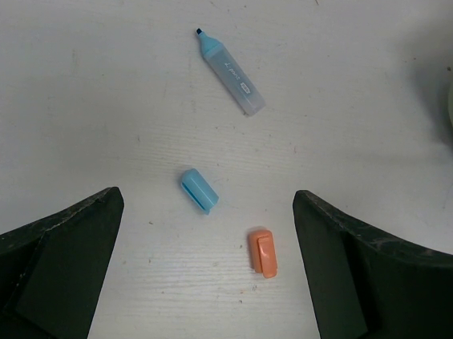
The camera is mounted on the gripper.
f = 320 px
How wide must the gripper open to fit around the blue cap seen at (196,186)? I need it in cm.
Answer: Approximately 2.0 cm.
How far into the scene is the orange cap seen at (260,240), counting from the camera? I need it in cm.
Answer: Somewhere near 31.6 cm.
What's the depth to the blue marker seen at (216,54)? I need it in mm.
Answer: It's 317 mm away.
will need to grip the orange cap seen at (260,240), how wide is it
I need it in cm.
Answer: My estimate is 2.3 cm.
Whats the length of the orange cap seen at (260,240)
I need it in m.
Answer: I make the orange cap seen at (260,240) about 0.047 m.
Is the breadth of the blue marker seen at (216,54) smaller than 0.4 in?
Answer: nope
